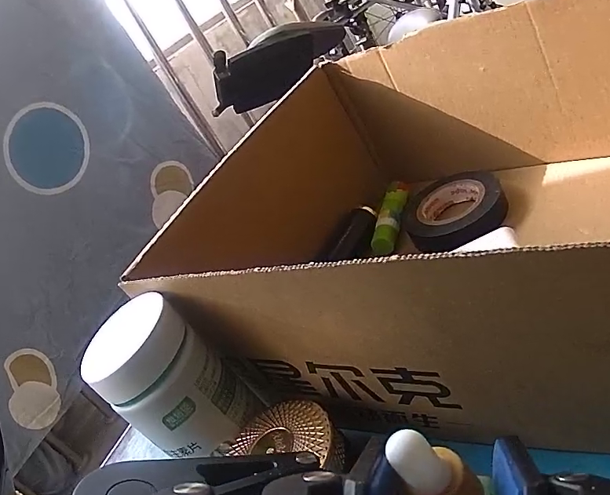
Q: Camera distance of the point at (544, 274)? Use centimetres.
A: Depth: 14.4 centimetres.
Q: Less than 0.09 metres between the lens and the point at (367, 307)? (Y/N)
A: N.
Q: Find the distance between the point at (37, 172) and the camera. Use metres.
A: 1.273 metres, roughly.
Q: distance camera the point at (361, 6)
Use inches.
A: About 59.3 inches.
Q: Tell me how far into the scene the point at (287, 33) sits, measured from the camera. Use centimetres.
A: The depth is 114.6 centimetres.
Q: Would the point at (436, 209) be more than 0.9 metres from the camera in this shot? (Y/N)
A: N.
